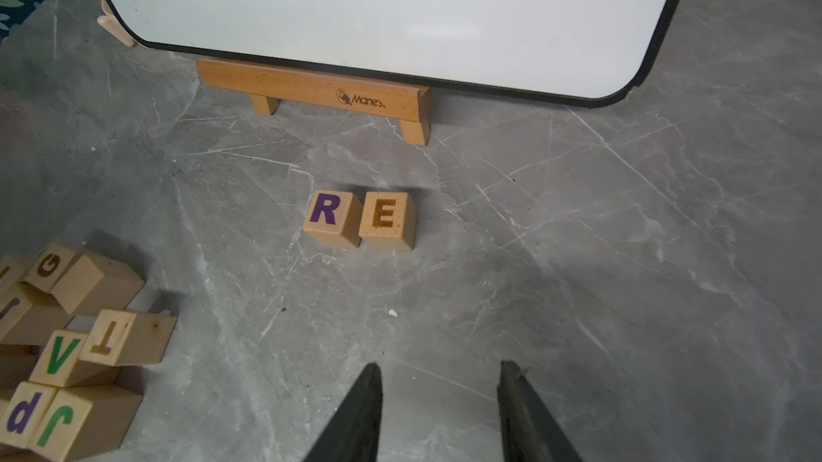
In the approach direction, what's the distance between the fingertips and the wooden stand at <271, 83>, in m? Around 0.174m.
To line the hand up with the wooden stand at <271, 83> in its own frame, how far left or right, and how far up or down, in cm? Left: 11.8cm, then up: 6.5cm.
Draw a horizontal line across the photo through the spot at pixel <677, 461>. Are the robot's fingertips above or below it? Above.
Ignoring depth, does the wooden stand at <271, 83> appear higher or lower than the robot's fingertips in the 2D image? Higher.
